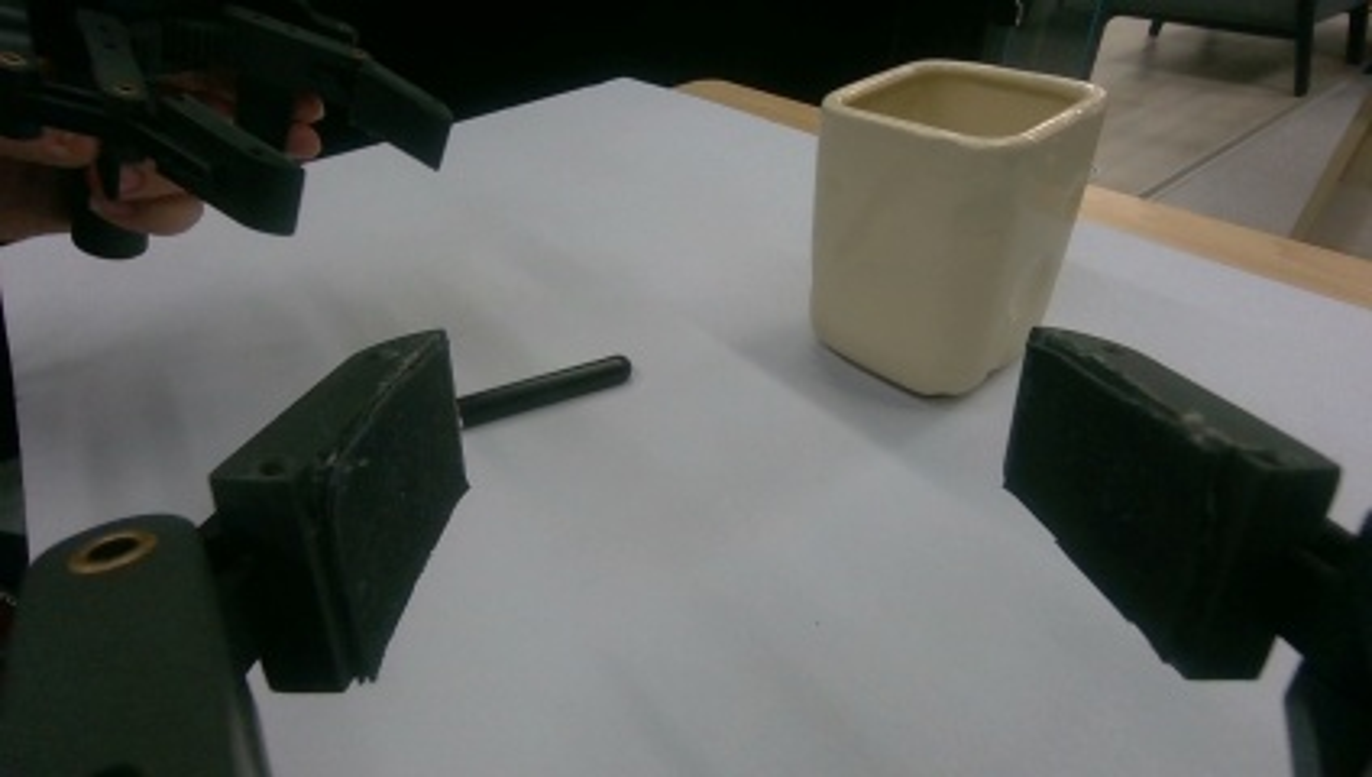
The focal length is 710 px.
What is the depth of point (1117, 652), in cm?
19.5
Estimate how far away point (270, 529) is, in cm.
6.6
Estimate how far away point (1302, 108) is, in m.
2.416
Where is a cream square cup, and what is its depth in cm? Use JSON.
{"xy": [956, 157], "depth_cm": 22.3}
